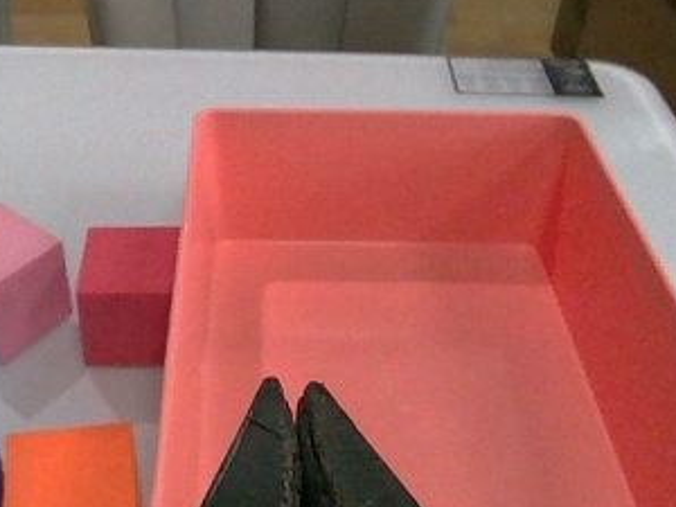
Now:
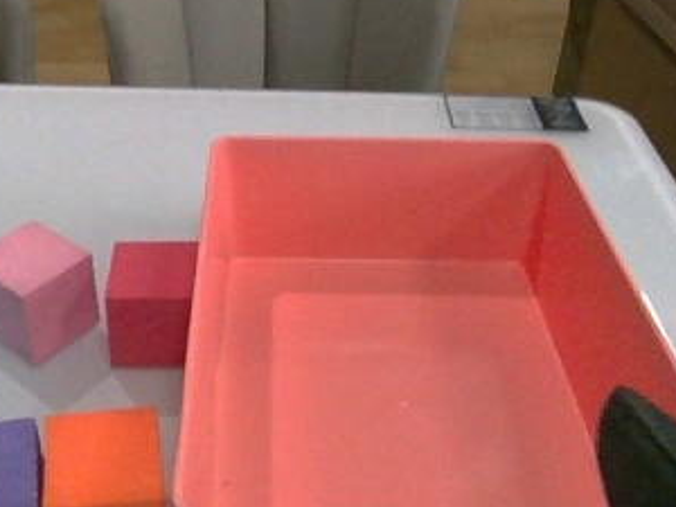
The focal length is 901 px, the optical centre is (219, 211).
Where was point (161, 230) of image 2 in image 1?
[140, 209]
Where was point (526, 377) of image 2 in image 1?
[541, 376]
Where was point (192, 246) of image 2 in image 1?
[173, 232]
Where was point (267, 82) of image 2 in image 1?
[256, 41]
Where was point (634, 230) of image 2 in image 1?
[654, 208]
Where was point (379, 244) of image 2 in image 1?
[379, 225]
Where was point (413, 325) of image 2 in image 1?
[416, 316]
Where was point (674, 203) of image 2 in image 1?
out of view
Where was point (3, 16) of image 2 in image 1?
out of view
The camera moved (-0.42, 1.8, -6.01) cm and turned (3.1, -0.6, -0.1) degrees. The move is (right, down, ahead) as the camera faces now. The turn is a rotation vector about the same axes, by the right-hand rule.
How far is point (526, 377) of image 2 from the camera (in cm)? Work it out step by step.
Match in image 1: (541, 376)
Lens distortion: small
Corrected for the turn = (541, 376) rotated by (-3.1, 0.6, 0.1) degrees = (555, 428)
Shift in y = 428 − 377 = 51 px
Pixels from centre = 428 − 211 = 217 px
Depth = (focal length × move down − pixels from centre × move ahead) / shift = (901 × 1.8 − 217 × (-6.01)) / 51 = (1621.8 − (-1304.17)) / 51 = 2925.97 / 51 = 57.4 cm
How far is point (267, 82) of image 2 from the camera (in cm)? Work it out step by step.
Match in image 1: (256, 41)
Lens distortion: small
Corrected for the turn = (256, 41) rotated by (-3.1, 0.6, 0.1) degrees = (265, 91)
Shift in y = 91 − 82 = 9 px, too small to triangulate
Estimated depth ≈ 121.1 cm
